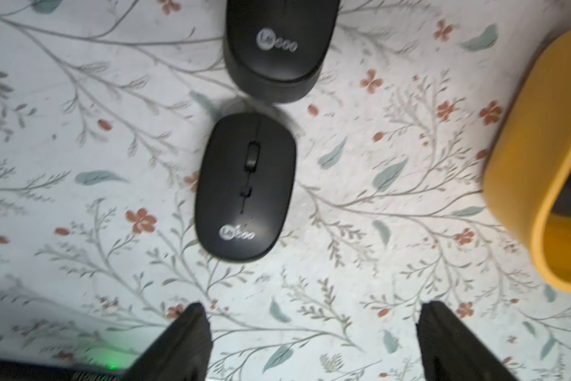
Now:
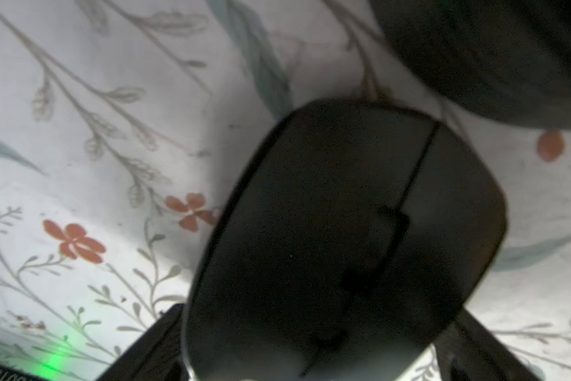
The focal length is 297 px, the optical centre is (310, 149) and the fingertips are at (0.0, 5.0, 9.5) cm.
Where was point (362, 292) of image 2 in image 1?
[252, 171]
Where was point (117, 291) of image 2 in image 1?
[162, 250]
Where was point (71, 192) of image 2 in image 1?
[141, 189]
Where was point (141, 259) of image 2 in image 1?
[174, 220]
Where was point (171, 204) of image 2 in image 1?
[186, 180]
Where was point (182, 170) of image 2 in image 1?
[189, 162]
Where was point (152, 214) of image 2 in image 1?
[178, 189]
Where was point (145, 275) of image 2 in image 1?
[177, 231]
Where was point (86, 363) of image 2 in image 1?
[142, 331]
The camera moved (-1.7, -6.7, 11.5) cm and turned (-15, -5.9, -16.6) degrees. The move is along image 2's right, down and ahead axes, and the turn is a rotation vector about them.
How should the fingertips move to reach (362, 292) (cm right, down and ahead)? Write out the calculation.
In image 1: (252, 171)
Lens distortion: small
Without the rotation = (252, 171) rotated by (15, 5.9, 16.6) degrees = (290, 80)
Disparity in y = 80 - 292 = -212 px
Pixels from centre = 80 - 149 = -69 px
Depth = (focal length * move down - pixels from centre * move ahead) / disparity = (297 * (-6.7) - (-69) * 11.5) / (-212) = (-1989.9 - (-793.5)) / (-212) = -1196.4 / (-212) = 5.6 cm
Right of the camera = (x - centre x) * depth / focal length = (362 - 310) * 5.6 / 297 = 1.0 cm
Down from the camera = (y - centre y) * depth / focal length = (292 - 149) * 5.6 / 297 = 2.7 cm
Offset = (right, down, depth) - fingertips = (1.0, 2.7, 5.6) - (0.0, 5.0, 9.5) = (1.0, -2.3, -3.9) cm
Would the fingertips close on that exact spot? no
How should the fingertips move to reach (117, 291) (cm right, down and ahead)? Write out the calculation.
In image 1: (162, 250)
Lens distortion: small
Without the rotation = (162, 250) rotated by (15, 5.9, 16.6) degrees = (192, 129)
Disparity in y = 129 - 291 = -162 px
Pixels from centre = 129 - 149 = -20 px
Depth = (focal length * move down - pixels from centre * move ahead) / disparity = (297 * (-6.7) - (-20) * 11.5) / (-162) = (-1989.9 - (-230)) / (-162) = -1759.9 / (-162) = 10.9 cm
Right of the camera ~ -7.1 cm
Down from the camera ~ 4.9 cm
Offset = (right, down, depth) - fingertips = (-7.1, 4.9, 10.9) - (0.0, 5.0, 9.5) = (-7.1, -0.1, 1.4) cm
Would the fingertips close on that exact spot? no
